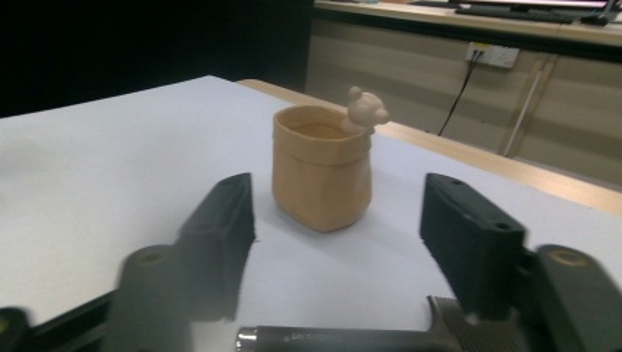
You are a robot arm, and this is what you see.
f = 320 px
- the handle seen at 344,338 depth value: 16.0 centimeters.
- the cup seen at 320,172 z distance from camera: 22.6 centimeters.
- sensor-to-surface at 583,150 distance: 117.5 centimeters.
- depth of the surface at 459,257: 7.8 centimeters.
- straight-line distance the handle seen at 344,338 to the cup seen at 320,172: 10.7 centimeters.
- the surface at 495,294 depth: 7.2 centimeters.
